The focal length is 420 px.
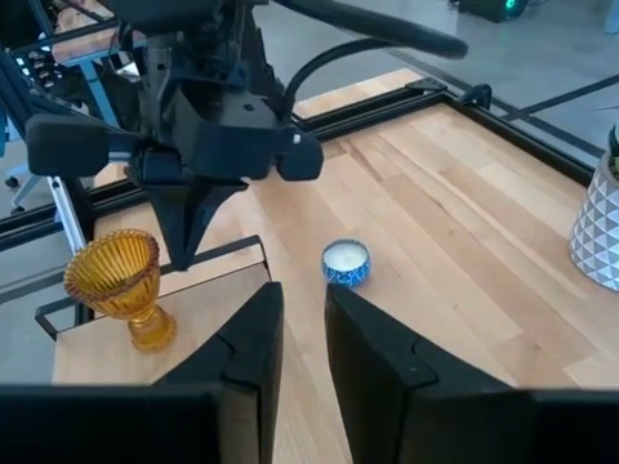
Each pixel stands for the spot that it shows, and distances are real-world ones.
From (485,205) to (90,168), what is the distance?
1.825 feet

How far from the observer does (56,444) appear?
1.31 inches

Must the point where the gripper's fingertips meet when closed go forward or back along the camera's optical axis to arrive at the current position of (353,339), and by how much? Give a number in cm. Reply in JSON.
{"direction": "back", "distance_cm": 3.0}

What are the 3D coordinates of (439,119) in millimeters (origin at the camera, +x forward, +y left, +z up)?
(823, -245, 216)

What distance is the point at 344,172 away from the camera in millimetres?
737

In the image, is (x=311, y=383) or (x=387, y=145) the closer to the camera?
(x=311, y=383)

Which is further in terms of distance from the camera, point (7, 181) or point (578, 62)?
point (578, 62)

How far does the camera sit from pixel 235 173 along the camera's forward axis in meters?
0.217

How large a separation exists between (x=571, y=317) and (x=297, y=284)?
313 mm

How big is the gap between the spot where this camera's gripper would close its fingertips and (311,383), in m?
0.375

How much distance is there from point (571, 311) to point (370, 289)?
22.0 cm

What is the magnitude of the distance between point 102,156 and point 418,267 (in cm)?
43.3

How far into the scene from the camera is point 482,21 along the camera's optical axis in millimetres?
3503

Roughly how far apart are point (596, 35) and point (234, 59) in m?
3.646

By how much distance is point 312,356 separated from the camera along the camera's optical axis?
0.480 meters

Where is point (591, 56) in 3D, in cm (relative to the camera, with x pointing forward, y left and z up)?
(282.1, -178.1, 112.0)

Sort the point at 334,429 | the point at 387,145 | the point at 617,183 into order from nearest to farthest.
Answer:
the point at 334,429 < the point at 617,183 < the point at 387,145

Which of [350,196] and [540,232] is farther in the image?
[350,196]

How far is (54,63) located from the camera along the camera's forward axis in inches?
66.75

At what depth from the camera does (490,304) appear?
508 mm

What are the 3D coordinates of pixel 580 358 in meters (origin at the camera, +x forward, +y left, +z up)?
(0.450, -0.273, -0.129)

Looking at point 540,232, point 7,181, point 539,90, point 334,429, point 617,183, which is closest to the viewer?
point 334,429

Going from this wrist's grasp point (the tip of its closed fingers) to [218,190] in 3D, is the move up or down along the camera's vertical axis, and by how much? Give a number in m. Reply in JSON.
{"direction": "up", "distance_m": 0.046}

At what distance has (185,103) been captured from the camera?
0.215 meters

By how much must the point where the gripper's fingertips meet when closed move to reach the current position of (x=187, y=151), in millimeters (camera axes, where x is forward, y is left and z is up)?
(100, 62, 59)

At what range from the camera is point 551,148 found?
0.685m

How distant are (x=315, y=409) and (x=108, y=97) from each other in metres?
1.802
